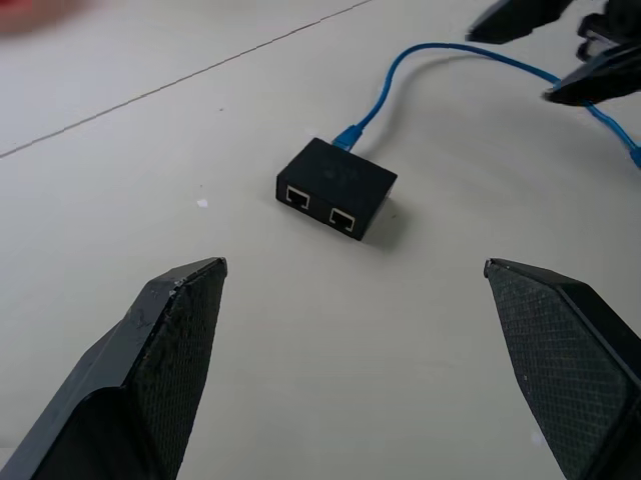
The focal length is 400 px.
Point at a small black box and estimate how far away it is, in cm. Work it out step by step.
Pixel: (333, 185)
Opposite edges: (289, 163), (379, 208)
Apparent span = sqrt((379 - 289)^2 + (208 - 163)^2) = 101 px
Actual span: about 5.5 cm
Depth = focal length * actual span / apparent span = 400 * 5.5 / 101 = 21.8 cm
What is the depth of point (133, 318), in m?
0.066
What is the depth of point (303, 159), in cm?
22.2
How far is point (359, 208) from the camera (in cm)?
20.7
